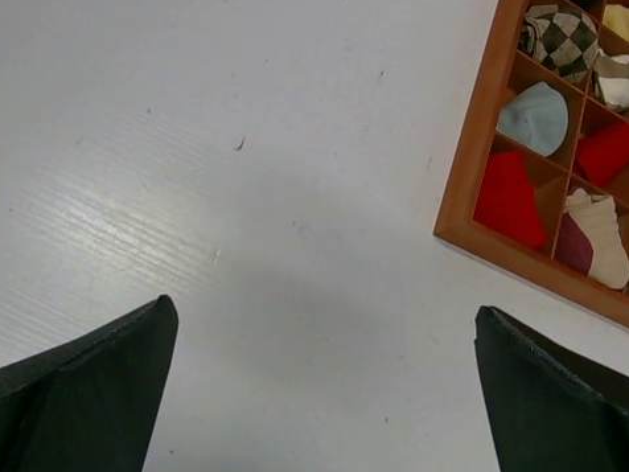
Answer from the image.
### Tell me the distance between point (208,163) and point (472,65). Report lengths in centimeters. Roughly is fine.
27 centimeters

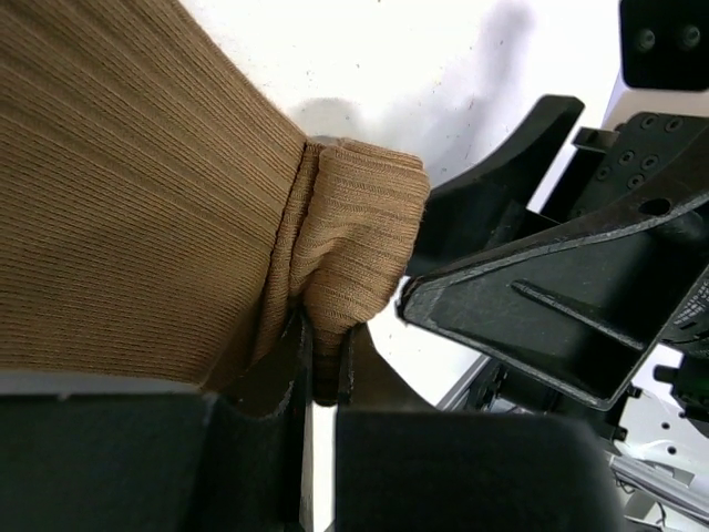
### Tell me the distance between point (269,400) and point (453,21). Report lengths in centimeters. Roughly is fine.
18 centimeters

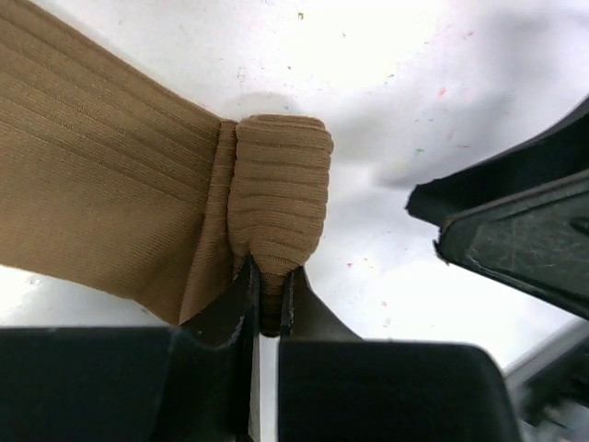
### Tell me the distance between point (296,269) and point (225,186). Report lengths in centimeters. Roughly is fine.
4 centimeters

